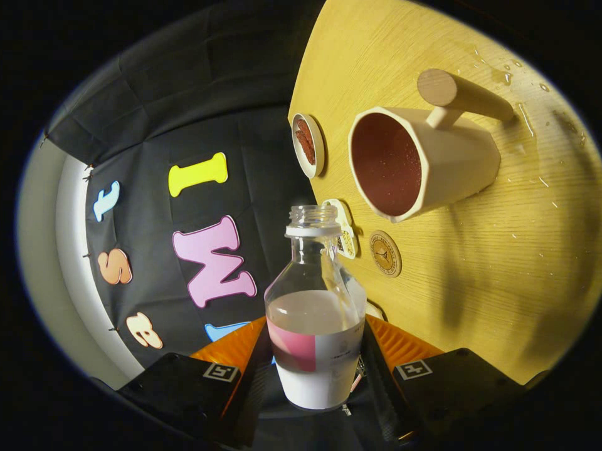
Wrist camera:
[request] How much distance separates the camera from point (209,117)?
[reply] Approximately 0.841 meters.
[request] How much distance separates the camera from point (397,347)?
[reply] Approximately 0.084 meters.
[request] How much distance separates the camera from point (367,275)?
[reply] Approximately 0.443 meters.
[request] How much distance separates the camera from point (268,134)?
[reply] Approximately 0.847 meters.
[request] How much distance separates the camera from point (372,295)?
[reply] Approximately 0.450 meters.
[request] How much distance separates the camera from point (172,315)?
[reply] Approximately 0.680 meters.
